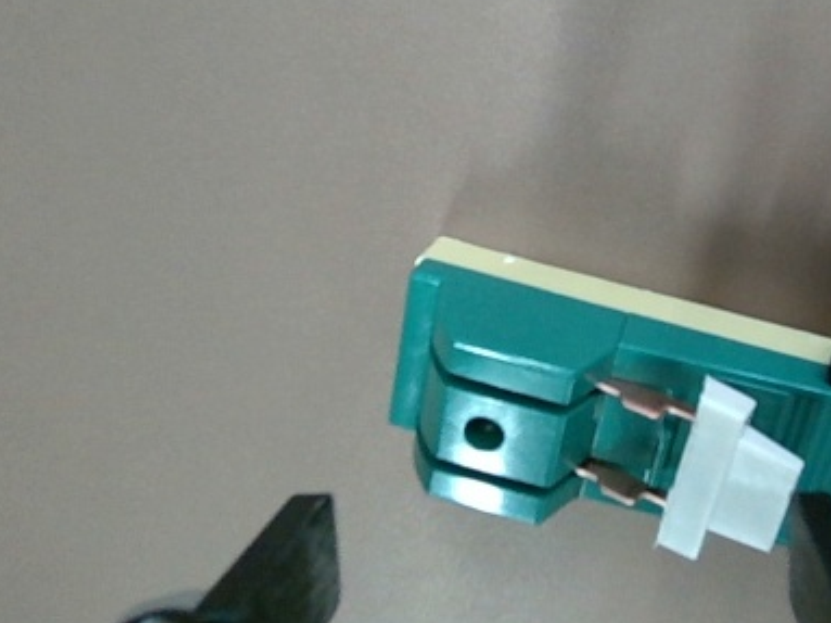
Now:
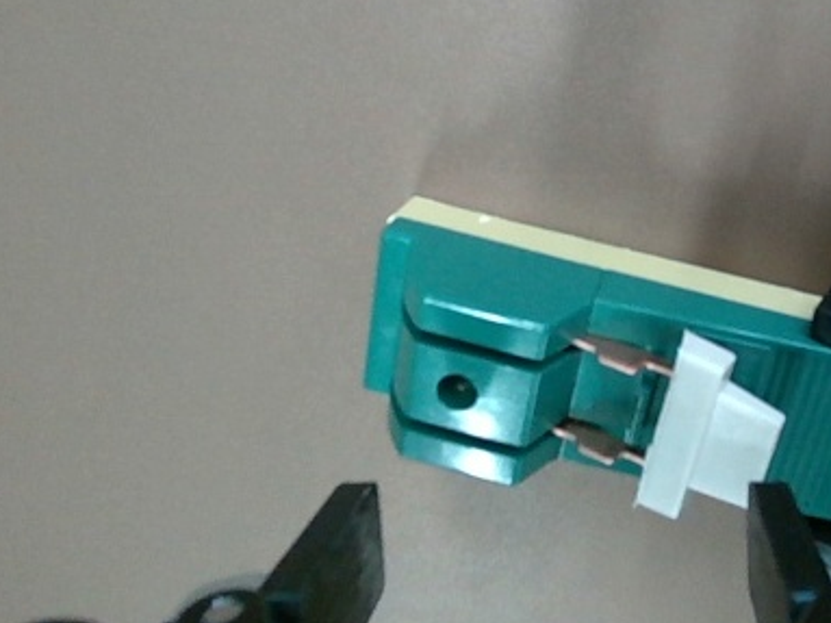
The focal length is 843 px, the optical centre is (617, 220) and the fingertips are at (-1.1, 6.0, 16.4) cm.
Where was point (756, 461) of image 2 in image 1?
[774, 505]
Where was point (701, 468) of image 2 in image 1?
[721, 511]
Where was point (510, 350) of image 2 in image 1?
[537, 394]
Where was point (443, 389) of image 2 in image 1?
[471, 430]
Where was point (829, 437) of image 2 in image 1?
out of view
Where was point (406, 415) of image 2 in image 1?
[433, 455]
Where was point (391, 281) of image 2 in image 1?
[419, 321]
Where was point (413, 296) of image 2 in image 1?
[442, 339]
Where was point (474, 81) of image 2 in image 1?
[501, 123]
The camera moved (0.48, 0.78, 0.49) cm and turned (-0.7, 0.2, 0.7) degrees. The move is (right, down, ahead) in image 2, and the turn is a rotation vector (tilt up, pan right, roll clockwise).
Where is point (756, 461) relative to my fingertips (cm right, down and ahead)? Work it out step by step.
In image 1: (774, 505)
Lens distortion: small
Corrected for the turn = (774, 505) rotated by (0.7, -0.2, -0.7) degrees = (774, 491)
Parallax in y = 491 - 461 = 30 px
Pixels from centre = 491 - 220 = 271 px
Depth = (focal length * move down - pixels from centre * move ahead) / parallax = (843 * 0.78 - 271 * 0.49) / 30 = (657.54 - 132.79) / 30 = 524.75 / 30 = 17.5 cm
Right of the camera = (x - centre x) * depth / focal length = (756 - 617) * 17.5 / 843 = 2.9 cm
Down from the camera = (y - centre y) * depth / focal length = (461 - 220) * 17.5 / 843 = 5.0 cm
From the fingertips = (right, down, depth) - fingertips = (2.9, 5.0, 17.5) - (-1.1, 6.0, 16.4) = (4.0, -1.0, 1.1) cm
Between the fingers? maybe
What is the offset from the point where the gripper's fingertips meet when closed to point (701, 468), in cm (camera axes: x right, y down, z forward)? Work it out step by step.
In image 1: (721, 511)
Lens distortion: small
Corrected for the turn = (721, 511) rotated by (0.7, -0.2, -0.7) degrees = (721, 498)
Parallax in y = 498 - 468 = 30 px
Pixels from centre = 498 - 220 = 278 px
Depth = (focal length * move down - pixels from centre * move ahead) / parallax = (843 * 0.78 - 278 * 0.49) / 30 = (657.54 - 136.22) / 30 = 521.32 / 30 = 17.4 cm
Right of the camera = (x - centre x) * depth / focal length = (701 - 617) * 17.4 / 843 = 1.7 cm
Down from the camera = (y - centre y) * depth / focal length = (468 - 220) * 17.4 / 843 = 5.1 cm
From the fingertips = (right, down, depth) - fingertips = (1.7, 5.1, 17.4) - (-1.1, 6.0, 16.4) = (2.8, -0.9, 1.0) cm
Between the fingers? maybe
